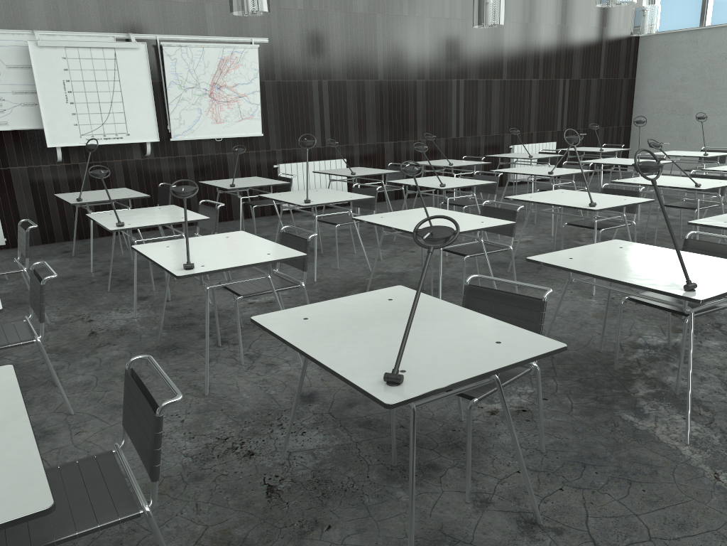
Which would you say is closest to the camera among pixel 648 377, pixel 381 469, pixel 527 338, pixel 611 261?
pixel 527 338

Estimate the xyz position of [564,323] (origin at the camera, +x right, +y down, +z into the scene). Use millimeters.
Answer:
(1300, 329, 4082)

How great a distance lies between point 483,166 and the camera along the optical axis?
10516mm

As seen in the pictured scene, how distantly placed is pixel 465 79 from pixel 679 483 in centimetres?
850

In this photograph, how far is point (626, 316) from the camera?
418cm

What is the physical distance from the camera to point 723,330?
152 inches

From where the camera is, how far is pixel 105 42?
6.83m

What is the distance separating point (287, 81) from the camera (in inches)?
328

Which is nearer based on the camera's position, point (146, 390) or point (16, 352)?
point (146, 390)

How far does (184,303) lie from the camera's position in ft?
15.6

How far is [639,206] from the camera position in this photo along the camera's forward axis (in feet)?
24.5

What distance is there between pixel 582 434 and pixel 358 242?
13.9 ft

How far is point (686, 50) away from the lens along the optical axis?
1129 centimetres

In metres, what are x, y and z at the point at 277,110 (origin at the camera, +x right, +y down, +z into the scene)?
(-1.14, -2.15, 8.33)

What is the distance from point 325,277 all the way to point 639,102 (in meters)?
9.48

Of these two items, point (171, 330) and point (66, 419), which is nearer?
point (66, 419)

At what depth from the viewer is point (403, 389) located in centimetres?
171

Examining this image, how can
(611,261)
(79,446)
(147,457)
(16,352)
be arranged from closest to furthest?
(147,457) → (79,446) → (611,261) → (16,352)

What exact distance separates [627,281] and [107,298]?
3891 mm

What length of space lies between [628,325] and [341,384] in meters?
1.95

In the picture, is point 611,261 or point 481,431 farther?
point 611,261

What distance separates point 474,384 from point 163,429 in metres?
1.60

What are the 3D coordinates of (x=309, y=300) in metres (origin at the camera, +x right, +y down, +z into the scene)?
(-0.40, 0.21, 4.75)
